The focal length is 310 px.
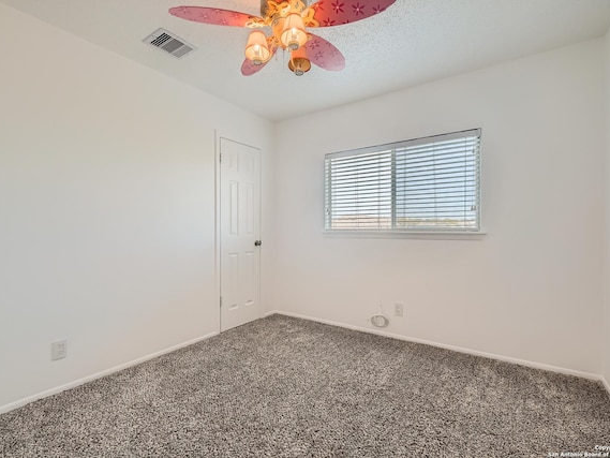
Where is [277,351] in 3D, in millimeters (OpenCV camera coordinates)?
(-251, 1086, 2723)

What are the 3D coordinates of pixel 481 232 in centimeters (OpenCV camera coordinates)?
(147, 3, 259)

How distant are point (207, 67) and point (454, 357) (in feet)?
10.4

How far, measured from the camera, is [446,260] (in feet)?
9.09

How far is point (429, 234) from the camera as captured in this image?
284 centimetres

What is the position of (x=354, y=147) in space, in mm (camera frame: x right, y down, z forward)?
(522, -869, 3285)

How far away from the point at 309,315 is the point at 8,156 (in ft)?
9.79

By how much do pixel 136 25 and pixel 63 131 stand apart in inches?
34.0

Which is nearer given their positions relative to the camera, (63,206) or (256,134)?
(63,206)

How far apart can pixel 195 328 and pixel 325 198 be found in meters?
1.92

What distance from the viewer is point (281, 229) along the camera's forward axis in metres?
3.84

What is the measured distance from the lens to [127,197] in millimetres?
2407

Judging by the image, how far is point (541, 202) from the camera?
2374 mm

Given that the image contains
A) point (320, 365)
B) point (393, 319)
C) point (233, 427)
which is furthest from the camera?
point (393, 319)

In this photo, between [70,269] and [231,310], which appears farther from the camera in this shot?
[231,310]

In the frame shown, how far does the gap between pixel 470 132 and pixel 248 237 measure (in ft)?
7.94

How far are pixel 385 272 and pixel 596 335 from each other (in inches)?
61.5

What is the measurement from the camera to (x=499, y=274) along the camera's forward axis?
2.54 m

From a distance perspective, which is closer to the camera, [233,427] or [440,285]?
[233,427]

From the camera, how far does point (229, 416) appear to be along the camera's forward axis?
1768mm

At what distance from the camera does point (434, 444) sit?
1.57 meters

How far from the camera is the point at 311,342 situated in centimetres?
293

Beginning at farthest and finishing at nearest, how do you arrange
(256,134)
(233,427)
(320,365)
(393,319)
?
(256,134), (393,319), (320,365), (233,427)
